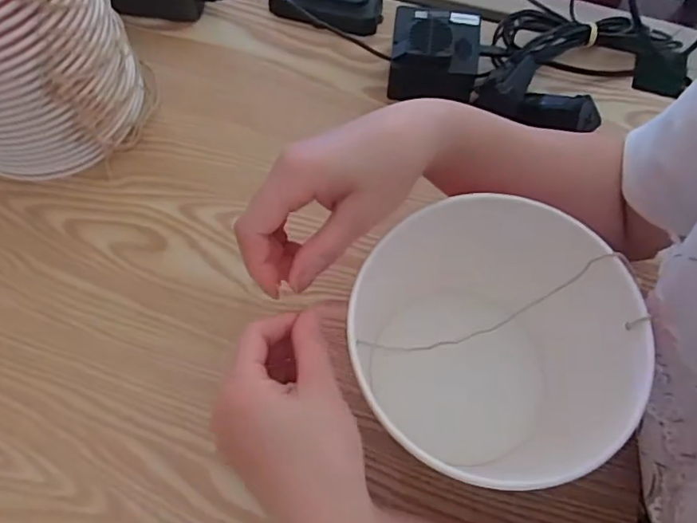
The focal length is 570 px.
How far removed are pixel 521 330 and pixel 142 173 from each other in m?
0.339

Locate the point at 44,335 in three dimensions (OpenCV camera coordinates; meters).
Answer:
(-0.233, 0.057, 0.438)

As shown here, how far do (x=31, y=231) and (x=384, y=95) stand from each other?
1.074 ft

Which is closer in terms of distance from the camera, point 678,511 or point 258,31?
point 678,511

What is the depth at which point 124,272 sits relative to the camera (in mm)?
459

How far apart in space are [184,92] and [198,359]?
0.251m

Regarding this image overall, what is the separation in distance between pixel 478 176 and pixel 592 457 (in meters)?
0.164

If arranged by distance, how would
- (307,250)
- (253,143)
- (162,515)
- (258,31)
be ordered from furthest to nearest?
1. (258,31)
2. (253,143)
3. (162,515)
4. (307,250)

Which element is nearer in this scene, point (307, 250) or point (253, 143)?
point (307, 250)

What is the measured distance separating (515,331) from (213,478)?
0.242 m

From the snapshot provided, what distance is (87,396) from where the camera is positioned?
0.421 m

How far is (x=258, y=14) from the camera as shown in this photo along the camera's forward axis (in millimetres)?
563

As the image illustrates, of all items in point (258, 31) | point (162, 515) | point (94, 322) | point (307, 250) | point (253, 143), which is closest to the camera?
point (307, 250)

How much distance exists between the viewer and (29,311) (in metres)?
0.445

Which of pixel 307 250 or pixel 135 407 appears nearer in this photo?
pixel 307 250

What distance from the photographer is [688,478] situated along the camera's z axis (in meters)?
0.337

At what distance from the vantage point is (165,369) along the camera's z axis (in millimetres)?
431

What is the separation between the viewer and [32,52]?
1.248ft

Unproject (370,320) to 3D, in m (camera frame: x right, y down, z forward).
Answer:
(0.017, 0.046, 0.439)

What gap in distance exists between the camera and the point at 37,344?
0.435 m

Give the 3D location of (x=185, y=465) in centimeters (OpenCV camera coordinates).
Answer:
(-11.6, 14.5, 40.6)

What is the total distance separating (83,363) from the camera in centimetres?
43.0

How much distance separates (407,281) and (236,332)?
0.138 metres
